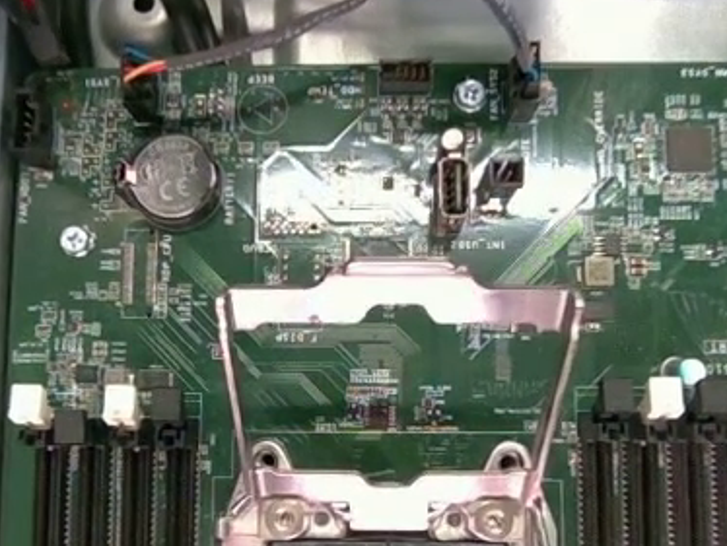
The spot at pixel (x=12, y=486) or the spot at pixel (x=331, y=59): which one is farther away from the camera?
the spot at pixel (x=331, y=59)
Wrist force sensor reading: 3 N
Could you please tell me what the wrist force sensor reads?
3 N
Depth difference? the spot at pixel (x=393, y=383) vs. the cpu cover at (x=393, y=284).
4.9 cm
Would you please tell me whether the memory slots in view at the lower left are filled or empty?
They appear empty.
Give me the range from the camera to the spot at pixel (x=358, y=72).
19.5 cm
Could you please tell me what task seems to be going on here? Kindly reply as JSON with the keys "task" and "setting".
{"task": "servicing or assembling computer hardware, possibly around the CPU socket", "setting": "a green circuit board with a metal frame and memory slots"}
Depth reading at the spot at pixel (x=286, y=45)?
20.9 cm
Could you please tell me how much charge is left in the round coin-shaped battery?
Sorry, I can't tell from the photo.
